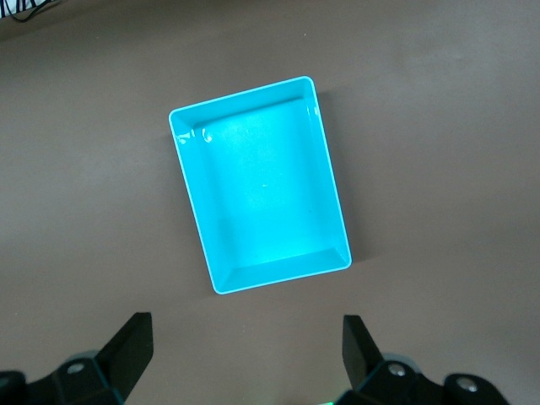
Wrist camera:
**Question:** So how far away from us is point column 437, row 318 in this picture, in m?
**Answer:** 0.642 m

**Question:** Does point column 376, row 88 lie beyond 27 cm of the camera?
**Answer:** yep

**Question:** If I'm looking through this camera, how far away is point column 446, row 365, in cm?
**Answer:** 65.3 cm

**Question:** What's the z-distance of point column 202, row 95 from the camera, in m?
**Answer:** 0.616 m

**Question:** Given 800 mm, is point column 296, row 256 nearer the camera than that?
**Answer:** yep

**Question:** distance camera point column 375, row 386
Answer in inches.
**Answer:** 3.8 in

